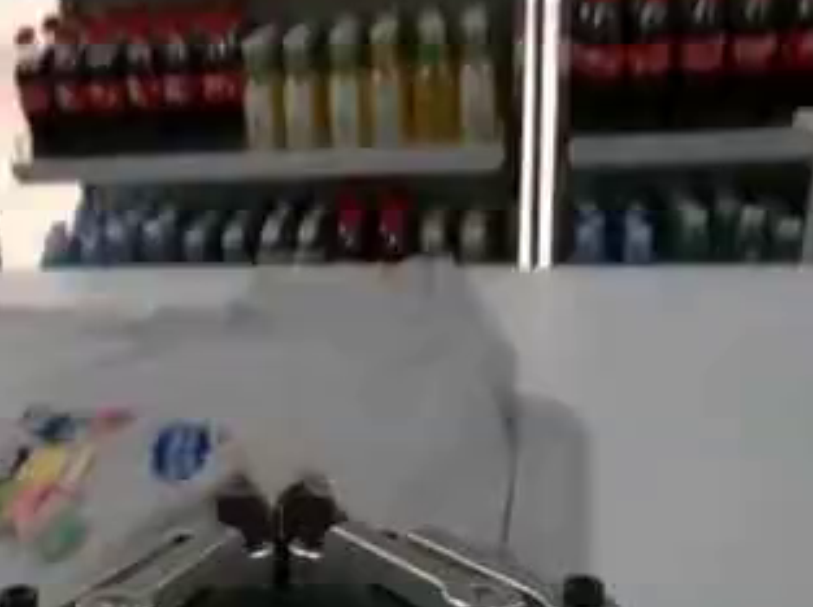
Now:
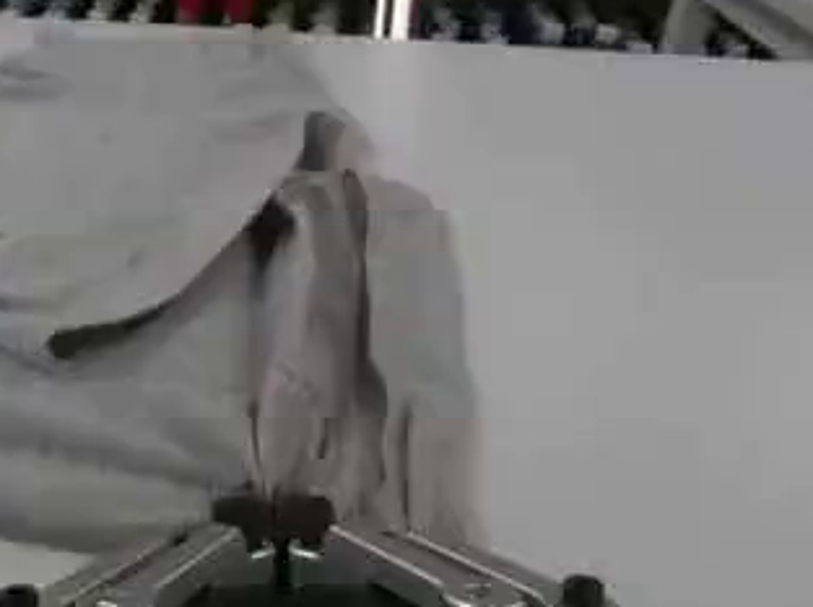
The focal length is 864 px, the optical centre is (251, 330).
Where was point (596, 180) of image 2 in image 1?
[707, 394]
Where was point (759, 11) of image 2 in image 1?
out of view
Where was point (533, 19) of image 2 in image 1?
[676, 205]
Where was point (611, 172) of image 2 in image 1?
[722, 386]
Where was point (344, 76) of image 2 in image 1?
[487, 307]
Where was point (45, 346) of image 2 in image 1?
hidden
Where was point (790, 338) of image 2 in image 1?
out of view
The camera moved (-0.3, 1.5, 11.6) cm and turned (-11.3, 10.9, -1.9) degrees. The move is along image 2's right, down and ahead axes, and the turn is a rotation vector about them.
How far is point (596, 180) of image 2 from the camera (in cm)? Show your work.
Same point in image 1: (707, 394)
Lens distortion: small
Corrected for the turn = (707, 394) rotated by (11.3, -10.9, 1.9) degrees = (515, 236)
Parallax in x = 515 - 596 = -81 px
Pixels from centre = 515 - 251 = 264 px
Depth = (focal length * move right - pixels from centre * move ahead) / parallax = (864 * (-0.3) - 264 * 11.6) / (-81) = (-259.2 - 3062.4) / (-81) = -3321.6 / (-81) = 41.0 cm
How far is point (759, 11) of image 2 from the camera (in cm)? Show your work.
Same point in image 1: out of view, so can't triangulate
Depth by eye ≈ 84.2 cm
